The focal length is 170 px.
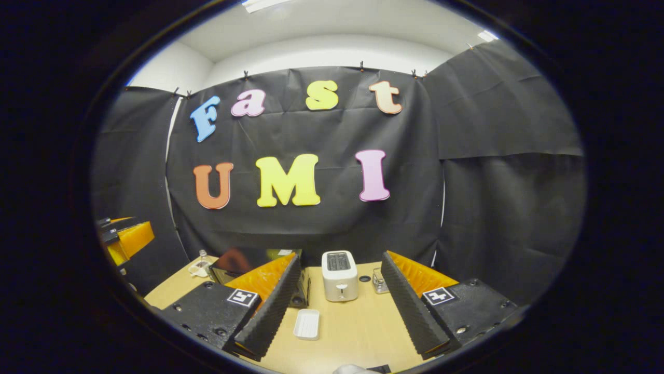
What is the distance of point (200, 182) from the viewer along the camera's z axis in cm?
82.8

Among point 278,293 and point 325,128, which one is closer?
point 278,293

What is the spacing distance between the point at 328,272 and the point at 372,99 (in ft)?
3.426

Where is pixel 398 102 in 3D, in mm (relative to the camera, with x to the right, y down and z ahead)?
(416, -647, 874)

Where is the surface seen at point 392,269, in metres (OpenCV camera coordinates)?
(0.045, 0.069, 0.111)

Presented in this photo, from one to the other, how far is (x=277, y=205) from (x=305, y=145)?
1.297ft

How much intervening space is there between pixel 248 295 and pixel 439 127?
113.6cm

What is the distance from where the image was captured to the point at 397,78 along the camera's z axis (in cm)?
86.5

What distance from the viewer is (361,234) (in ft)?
2.860

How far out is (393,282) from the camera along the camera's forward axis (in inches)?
4.06

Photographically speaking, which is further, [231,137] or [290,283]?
[231,137]

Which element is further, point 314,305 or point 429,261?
point 429,261

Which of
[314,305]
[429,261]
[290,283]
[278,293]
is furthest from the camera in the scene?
[429,261]

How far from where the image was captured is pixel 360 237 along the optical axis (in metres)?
0.872

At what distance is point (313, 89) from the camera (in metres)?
0.852

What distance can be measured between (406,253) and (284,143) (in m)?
1.020

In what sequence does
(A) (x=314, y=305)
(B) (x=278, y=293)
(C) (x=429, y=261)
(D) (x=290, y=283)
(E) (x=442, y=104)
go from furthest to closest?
(C) (x=429, y=261)
(E) (x=442, y=104)
(A) (x=314, y=305)
(D) (x=290, y=283)
(B) (x=278, y=293)

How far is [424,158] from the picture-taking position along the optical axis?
2.805 ft

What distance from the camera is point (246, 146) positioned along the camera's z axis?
2.752ft

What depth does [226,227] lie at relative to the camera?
2.770ft

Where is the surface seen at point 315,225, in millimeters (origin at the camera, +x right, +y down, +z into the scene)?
(-96, 208, 865)

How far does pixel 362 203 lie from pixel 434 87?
1.017 meters

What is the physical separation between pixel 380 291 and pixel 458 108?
3.515 feet
